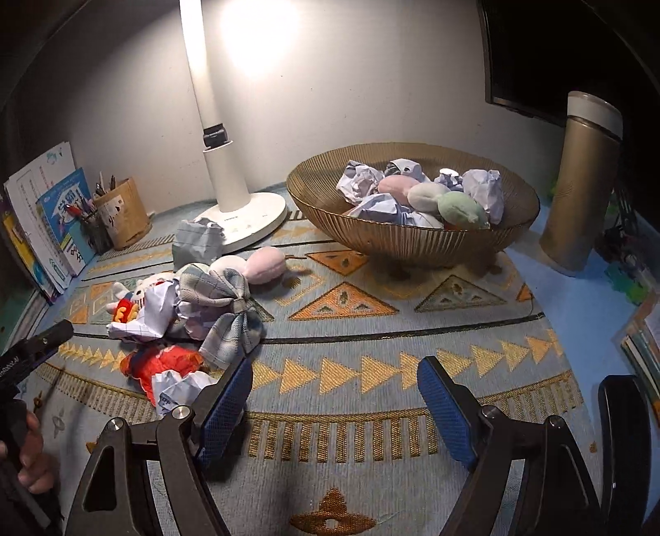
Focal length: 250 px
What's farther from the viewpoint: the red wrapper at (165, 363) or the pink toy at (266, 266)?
The pink toy, it's more distant.
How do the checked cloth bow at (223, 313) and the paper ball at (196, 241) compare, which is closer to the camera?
The checked cloth bow, I think.
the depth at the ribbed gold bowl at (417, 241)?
15.5 cm.
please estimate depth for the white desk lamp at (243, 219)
It's 31.3 cm away.
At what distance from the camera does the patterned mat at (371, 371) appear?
16.1 cm, roughly.
